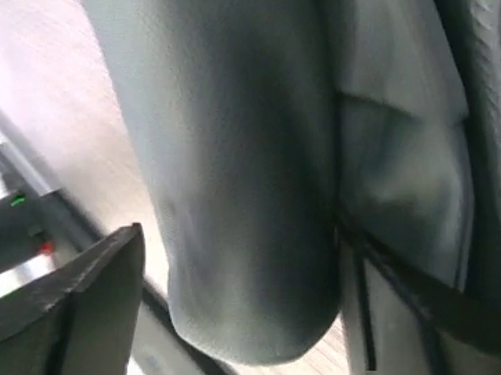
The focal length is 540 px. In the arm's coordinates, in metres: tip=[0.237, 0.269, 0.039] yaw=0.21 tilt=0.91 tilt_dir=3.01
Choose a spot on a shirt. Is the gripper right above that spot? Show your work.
Shirt: at (237, 122)
Going straight down, the gripper lands at: (241, 241)
Gap right in the image ≈ 0.009 m
Gap up in the image ≈ 0.043 m
Image right, in the arm's axes = (cos(yaw), sin(yaw)) = (cos(0.21), sin(0.21)) = (0.978, 0.208)
Image up, in the arm's axes = (-sin(yaw), cos(yaw)) = (-0.208, 0.978)
Move = gap right × image right + gap up × image up = 0.009 × (0.978, 0.208) + 0.043 × (-0.208, 0.978) = (0.000, 0.044) m
Target = tip + move = (0.237, 0.269) + (0.000, 0.044) = (0.237, 0.313) m
Length of the move = √(0.000² + 0.044²) = 0.044 m
Lined up (within 0.02 m)? 0.044 ≥ 0.02, so no
